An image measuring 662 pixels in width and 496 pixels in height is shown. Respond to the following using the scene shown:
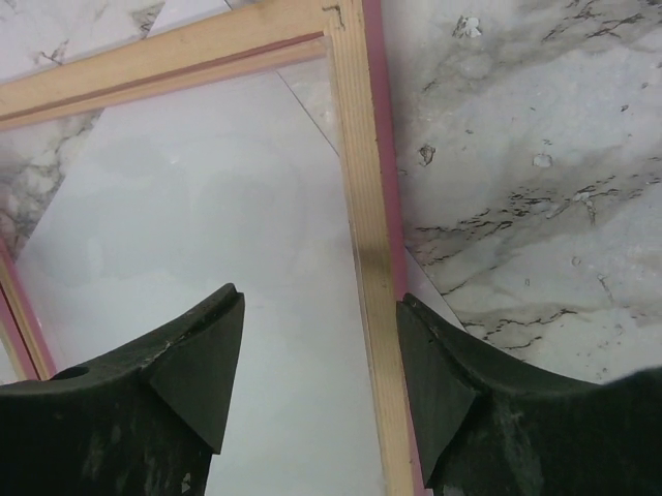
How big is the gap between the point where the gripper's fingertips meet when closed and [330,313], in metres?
0.055

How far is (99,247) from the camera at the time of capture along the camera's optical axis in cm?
26.3

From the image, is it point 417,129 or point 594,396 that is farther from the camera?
point 417,129

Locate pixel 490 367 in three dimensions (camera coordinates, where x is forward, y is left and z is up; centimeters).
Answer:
(8.1, -3.1, -2.3)

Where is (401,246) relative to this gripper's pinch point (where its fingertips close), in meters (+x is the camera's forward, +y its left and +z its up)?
(0.023, -0.034, 0.021)

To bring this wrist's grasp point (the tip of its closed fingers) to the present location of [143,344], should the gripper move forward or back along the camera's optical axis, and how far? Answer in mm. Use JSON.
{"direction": "back", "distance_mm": 53}

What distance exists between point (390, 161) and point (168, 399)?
0.114 m

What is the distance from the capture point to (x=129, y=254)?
9.97 inches

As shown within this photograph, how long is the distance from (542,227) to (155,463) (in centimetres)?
14.3

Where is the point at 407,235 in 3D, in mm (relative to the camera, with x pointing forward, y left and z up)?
(173, -31, 7)

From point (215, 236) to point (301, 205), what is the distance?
5.8cm

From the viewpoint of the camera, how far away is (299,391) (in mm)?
230

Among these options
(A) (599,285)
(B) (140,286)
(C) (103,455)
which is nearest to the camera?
(C) (103,455)

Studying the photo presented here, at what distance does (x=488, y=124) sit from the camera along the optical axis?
14.6 cm

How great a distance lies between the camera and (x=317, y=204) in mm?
186

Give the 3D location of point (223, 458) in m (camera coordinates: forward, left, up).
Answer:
(0.285, 0.078, -0.147)

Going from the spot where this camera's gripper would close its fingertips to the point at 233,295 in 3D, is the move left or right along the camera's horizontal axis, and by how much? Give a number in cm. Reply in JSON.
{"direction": "left", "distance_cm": 3.2}

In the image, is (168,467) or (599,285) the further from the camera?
(599,285)

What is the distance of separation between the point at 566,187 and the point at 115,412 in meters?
0.150

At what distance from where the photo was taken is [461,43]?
0.141 metres

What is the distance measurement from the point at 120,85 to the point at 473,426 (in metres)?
0.212

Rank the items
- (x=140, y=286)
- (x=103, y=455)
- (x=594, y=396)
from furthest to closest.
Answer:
(x=140, y=286), (x=103, y=455), (x=594, y=396)

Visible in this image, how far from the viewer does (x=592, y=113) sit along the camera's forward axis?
0.434ft

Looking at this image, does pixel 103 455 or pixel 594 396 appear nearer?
pixel 594 396

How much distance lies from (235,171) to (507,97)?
4.88 inches

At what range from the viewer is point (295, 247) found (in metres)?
0.199

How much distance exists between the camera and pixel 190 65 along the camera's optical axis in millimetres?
174
